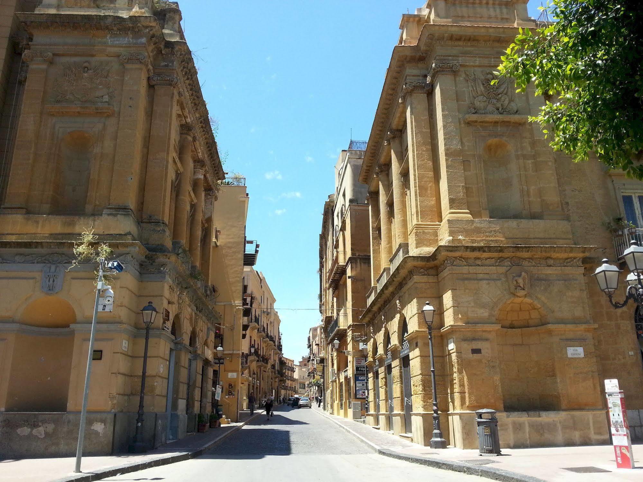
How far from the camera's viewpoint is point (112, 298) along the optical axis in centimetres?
1343

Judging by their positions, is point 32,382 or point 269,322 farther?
point 269,322

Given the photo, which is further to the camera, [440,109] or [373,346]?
[373,346]

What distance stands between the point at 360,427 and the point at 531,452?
41.9 feet

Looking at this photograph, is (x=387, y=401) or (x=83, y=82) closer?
(x=83, y=82)

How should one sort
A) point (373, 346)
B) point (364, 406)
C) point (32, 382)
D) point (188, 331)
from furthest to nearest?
point (364, 406) → point (373, 346) → point (188, 331) → point (32, 382)

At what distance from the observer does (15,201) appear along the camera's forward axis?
53.9 feet

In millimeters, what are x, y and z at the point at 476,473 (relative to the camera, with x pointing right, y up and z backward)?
(2961, -4433, -10039)

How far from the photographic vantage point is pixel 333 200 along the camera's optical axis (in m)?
48.3

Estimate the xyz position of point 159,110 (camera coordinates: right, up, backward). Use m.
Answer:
(-5.74, 4.62, -18.62)

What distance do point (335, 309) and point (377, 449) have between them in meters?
26.1

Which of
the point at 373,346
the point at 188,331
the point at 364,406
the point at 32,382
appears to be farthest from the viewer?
the point at 364,406

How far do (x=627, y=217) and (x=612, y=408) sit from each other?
11.1m

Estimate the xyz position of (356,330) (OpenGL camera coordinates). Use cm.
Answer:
(217, -552, -3238)

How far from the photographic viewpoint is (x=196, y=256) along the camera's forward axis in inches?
956

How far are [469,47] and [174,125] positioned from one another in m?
11.0

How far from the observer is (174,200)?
70.2ft

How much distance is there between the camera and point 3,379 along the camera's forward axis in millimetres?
14445

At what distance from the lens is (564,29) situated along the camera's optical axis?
9.72m

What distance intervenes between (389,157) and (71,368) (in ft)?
52.1

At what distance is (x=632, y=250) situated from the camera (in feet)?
32.4

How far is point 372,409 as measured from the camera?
2622cm

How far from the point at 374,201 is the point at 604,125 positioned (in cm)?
1832
